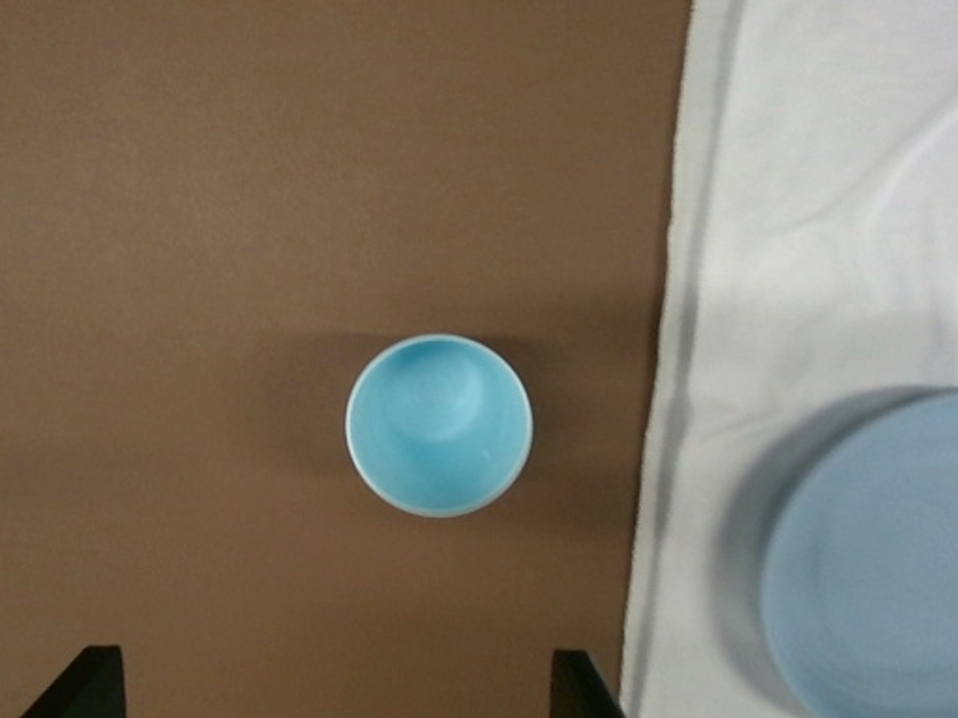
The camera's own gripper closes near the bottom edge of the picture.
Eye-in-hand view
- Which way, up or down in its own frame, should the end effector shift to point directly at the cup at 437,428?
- Up.
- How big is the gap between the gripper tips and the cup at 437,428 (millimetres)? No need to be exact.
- 221mm.
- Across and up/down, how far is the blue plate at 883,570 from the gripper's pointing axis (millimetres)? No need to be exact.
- Right 275mm, down 38mm.
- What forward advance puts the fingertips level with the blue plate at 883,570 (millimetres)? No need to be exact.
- 215mm.
